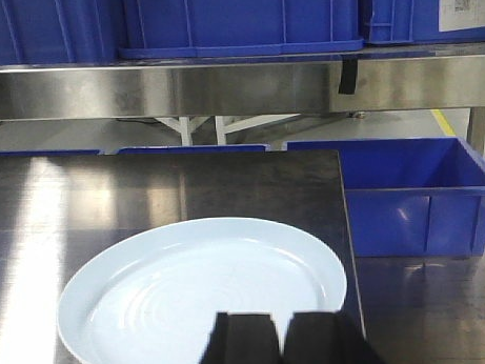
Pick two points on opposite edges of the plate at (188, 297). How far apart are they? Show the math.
Actual span ~ 18.1 cm
Edge pixels: (77, 358), (308, 233)
Span in pixels = sqrt((308 - 77)**2 + (358 - 233)**2) = 263 px
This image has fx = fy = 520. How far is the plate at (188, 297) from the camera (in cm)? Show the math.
Depth = focal length * actual span / span in pixels = 520 * 18.1 / 263 = 35.8 cm
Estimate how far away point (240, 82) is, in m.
0.60
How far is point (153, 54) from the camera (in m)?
0.76
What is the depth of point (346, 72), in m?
0.58
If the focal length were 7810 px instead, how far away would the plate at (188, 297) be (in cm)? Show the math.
Depth = focal length * actual span / span in pixels = 7810 * 18.1 / 263 = 537.5 cm
